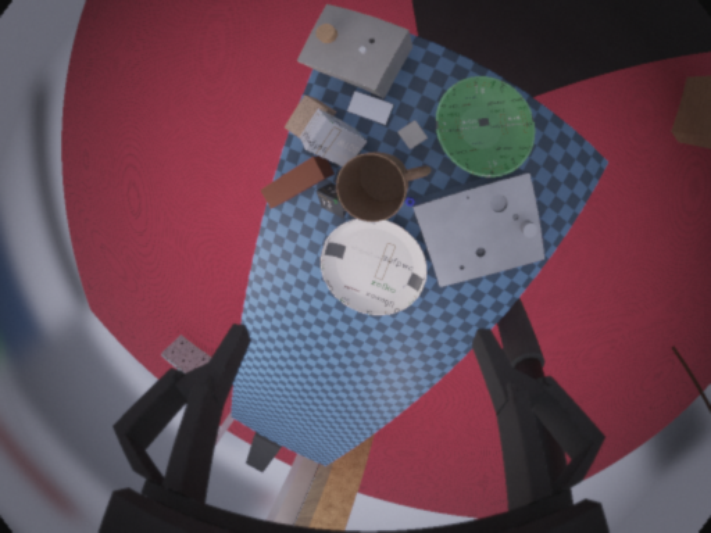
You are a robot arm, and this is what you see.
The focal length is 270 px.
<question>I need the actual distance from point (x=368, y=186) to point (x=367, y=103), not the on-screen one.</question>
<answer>0.136 metres</answer>
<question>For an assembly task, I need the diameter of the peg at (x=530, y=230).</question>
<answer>0.021 metres</answer>
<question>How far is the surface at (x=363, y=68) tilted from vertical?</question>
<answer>90°</answer>
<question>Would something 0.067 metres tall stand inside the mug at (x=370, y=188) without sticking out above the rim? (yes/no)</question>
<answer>yes</answer>
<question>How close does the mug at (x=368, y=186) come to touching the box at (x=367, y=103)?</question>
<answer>0.044 metres</answer>
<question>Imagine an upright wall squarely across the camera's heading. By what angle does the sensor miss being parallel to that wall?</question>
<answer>59°</answer>
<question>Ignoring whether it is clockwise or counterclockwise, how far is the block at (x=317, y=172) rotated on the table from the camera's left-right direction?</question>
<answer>28°</answer>
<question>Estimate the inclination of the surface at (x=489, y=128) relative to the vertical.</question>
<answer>90°</answer>
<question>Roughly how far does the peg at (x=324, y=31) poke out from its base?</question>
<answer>0.014 metres</answer>
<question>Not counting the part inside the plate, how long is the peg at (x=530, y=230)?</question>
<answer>0.017 metres</answer>
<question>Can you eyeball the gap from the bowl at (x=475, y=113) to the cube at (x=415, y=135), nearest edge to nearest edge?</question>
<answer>0.018 metres</answer>
